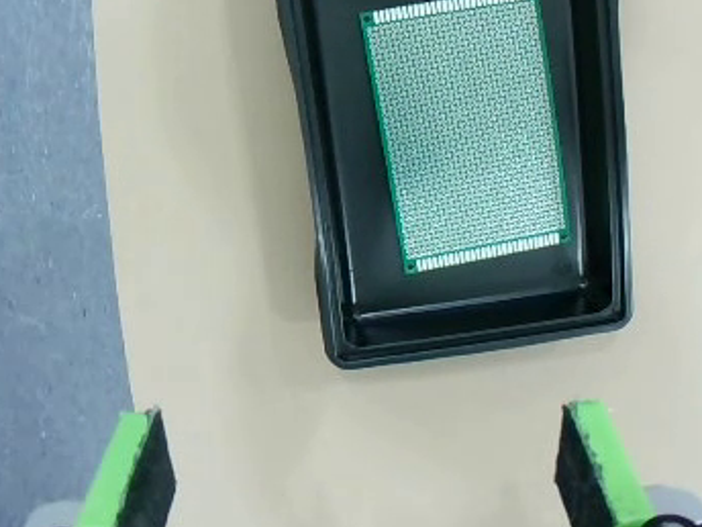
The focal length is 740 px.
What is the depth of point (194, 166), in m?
0.326
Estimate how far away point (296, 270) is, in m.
0.338
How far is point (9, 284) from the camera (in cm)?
123.3
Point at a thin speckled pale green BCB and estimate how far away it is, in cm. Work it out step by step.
Position in the image: (464, 127)
Edges: (382, 143), (554, 115)
Size in pixels = sqrt((554 - 382)^2 + (143 - 115)^2) = 174 px
Real size: about 7.9 cm
Distance from the camera = focal length * real size / size in pixels = 740 * 7.9 / 174 = 33.6 cm
